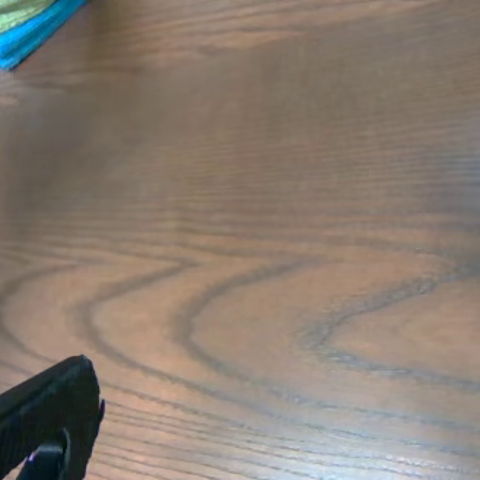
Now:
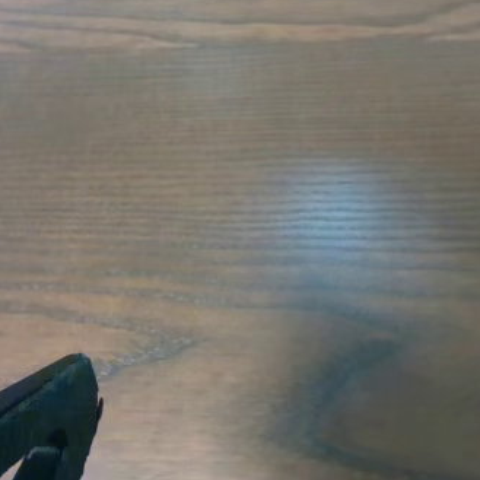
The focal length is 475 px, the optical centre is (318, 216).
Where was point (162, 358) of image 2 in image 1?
[469, 275]
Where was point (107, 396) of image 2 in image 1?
[430, 304]
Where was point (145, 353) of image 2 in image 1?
[454, 272]
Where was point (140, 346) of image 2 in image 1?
[449, 267]
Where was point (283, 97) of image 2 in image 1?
out of view
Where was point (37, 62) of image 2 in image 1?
[311, 41]
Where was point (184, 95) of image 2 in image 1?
[443, 50]
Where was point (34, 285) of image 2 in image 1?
[356, 224]
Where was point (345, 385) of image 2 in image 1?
out of view
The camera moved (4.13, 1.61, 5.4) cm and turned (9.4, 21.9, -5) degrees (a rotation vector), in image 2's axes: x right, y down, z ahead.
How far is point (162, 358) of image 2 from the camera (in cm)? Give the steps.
Match in image 1: (469, 275)
Lens distortion: small
With the camera's turn undone = (469, 275) rotated by (-9.4, -21.9, 5) degrees = (275, 358)
Disparity in x = 275 − 162 = 113 px
Pixels from centre = 275 − 318 = -43 px
Depth = (focal length × move right − pixels from centre × move ahead) ÷ disparity = (475 × 4.13 − (-43) × 5.4) ÷ 113 = (1961.75 − (-232.2)) ÷ 113 = 2193.95 ÷ 113 = 19.4 cm
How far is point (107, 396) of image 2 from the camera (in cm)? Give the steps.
Match in image 1: (430, 304)
Lens distortion: small
With the camera's turn undone = (430, 304) rotated by (-9.4, -21.9, 5) degrees = (235, 389)
Disparity in x = 235 − 107 = 128 px
Pixels from centre = 235 − 318 = -83 px
Depth = (focal length × move right − pixels from centre × move ahead) ÷ disparity = (475 × 4.13 − (-83) × 5.4) ÷ 128 = (1961.75 − (-448.2)) ÷ 128 = 2409.95 ÷ 128 = 18.8 cm
